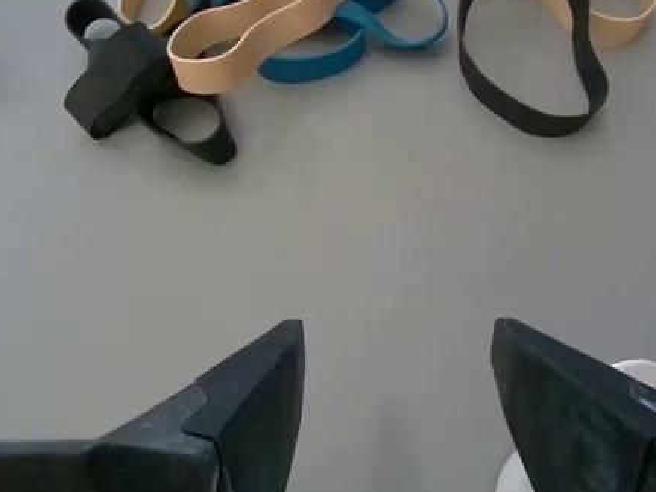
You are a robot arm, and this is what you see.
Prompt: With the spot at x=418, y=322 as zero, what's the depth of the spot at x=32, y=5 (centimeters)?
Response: 9.4

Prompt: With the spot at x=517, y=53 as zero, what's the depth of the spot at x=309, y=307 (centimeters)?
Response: -5.0

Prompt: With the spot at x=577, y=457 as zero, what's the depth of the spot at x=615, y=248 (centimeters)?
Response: 12.4

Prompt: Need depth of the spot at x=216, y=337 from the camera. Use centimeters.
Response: 19.1

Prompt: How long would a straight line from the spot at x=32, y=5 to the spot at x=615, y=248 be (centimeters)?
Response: 32.3

